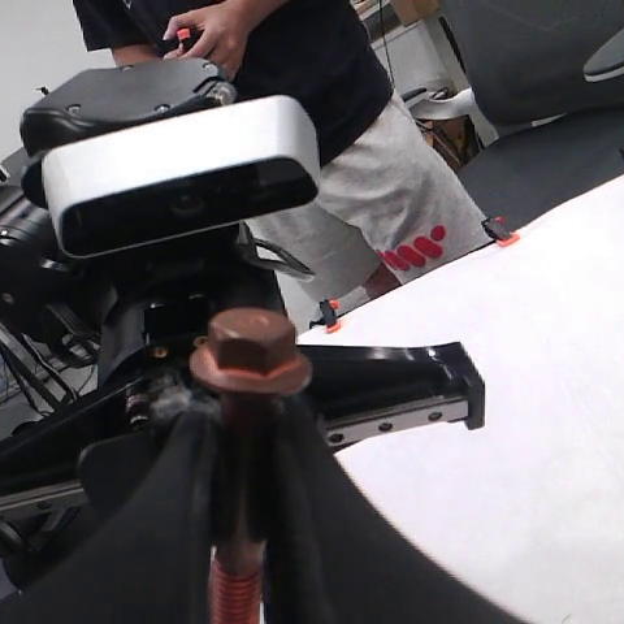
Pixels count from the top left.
(1) From this photo, how wide is the rusty brown bolt?
Solution: Approx. 1.7 centimeters.
(2) What's the camera depth reading for the rusty brown bolt?
Solution: Approx. 9.9 centimeters.
(3) So how far is the rusty brown bolt seen at 252,356 from the black sleeve seen at 107,35?
Solution: Approx. 90.6 centimeters.
